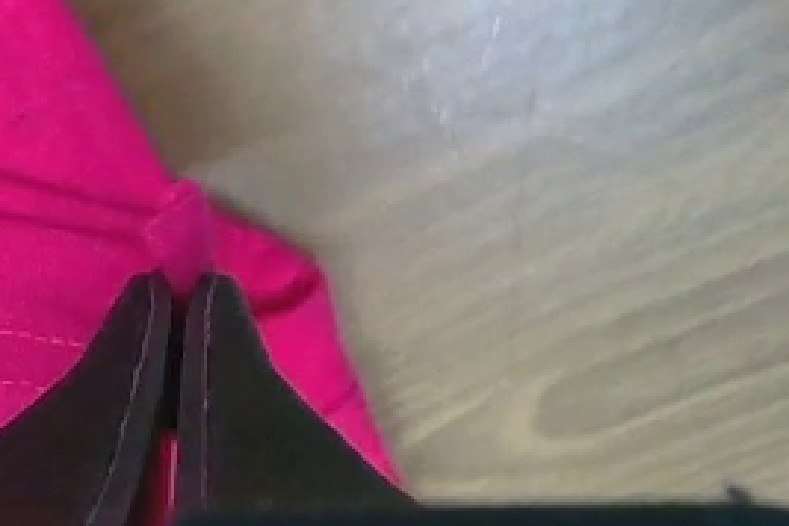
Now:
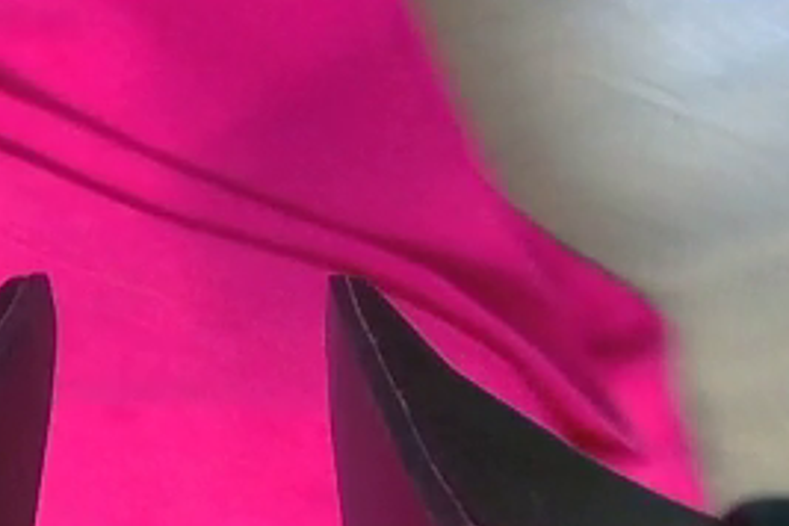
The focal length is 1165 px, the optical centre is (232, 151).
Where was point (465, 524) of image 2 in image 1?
on the gripper
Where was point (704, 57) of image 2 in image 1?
out of view
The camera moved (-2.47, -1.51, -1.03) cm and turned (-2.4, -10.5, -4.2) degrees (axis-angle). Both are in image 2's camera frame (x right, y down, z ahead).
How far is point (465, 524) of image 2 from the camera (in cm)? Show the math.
Match in image 1: it moves with the camera, so can't triangulate
Depth by eye ≈ 7.2 cm
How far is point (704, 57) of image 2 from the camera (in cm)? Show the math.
Match in image 1: out of view, so can't triangulate
Depth by eye ≈ 18.0 cm
